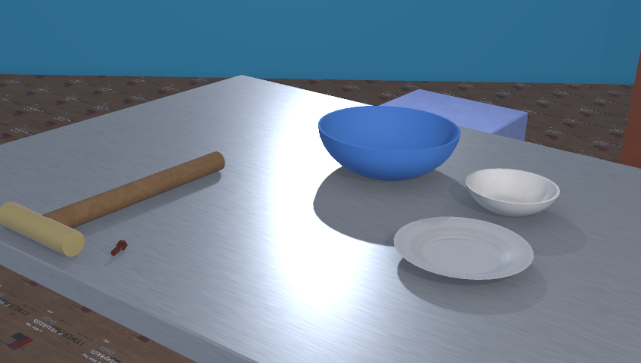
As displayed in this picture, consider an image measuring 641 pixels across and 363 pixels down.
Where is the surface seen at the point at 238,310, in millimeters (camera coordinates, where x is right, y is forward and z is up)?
(-74, 740, -116)

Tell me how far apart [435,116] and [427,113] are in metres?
0.01

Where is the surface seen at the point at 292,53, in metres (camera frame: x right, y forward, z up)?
(-0.147, 4.361, 0.681)

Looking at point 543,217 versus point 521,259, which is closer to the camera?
point 521,259

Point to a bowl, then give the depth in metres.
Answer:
[512,191], 1.003 metres

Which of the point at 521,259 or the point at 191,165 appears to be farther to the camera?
the point at 191,165

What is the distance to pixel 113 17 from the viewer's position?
4.23 metres

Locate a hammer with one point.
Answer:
[100, 205]

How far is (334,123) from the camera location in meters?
1.11

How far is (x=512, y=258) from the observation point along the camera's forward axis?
0.83m

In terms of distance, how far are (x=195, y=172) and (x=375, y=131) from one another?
10.70 inches

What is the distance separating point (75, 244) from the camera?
822 mm

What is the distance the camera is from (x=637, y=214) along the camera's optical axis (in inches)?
38.20

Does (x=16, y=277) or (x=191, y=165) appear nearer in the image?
(x=191, y=165)

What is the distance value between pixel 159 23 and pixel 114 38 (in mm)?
249

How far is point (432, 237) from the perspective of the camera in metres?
0.88

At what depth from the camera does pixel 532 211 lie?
3.039ft

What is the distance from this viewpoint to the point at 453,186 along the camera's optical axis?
3.383ft

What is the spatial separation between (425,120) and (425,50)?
132.55 inches
